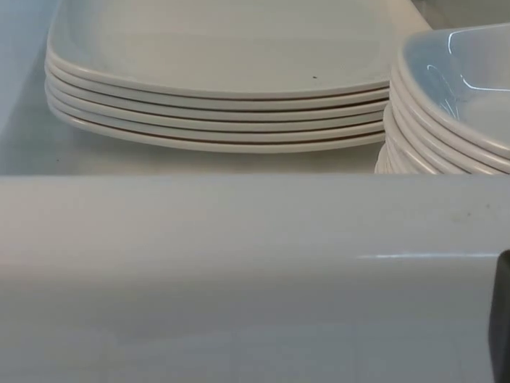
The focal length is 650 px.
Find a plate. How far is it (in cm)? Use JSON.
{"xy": [194, 19], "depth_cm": 45.0}
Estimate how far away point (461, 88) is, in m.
0.31
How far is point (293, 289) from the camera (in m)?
0.12
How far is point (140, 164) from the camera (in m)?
0.38
